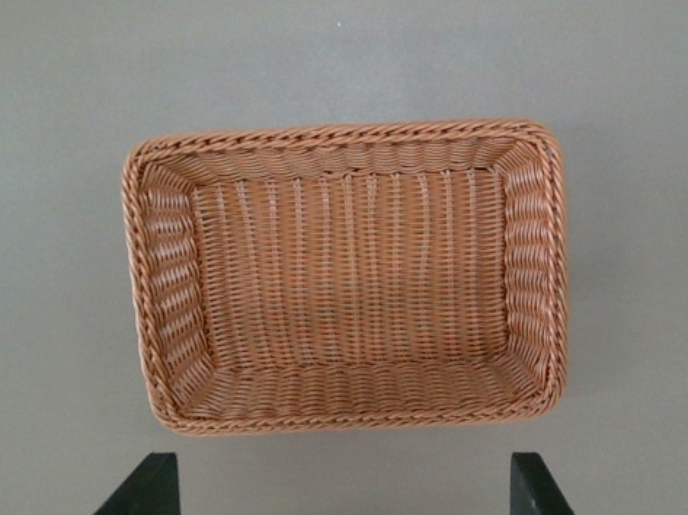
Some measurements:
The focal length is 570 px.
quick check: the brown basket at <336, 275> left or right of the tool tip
Left
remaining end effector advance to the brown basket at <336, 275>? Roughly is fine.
About 34 cm
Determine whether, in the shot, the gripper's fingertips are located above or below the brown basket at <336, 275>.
Below
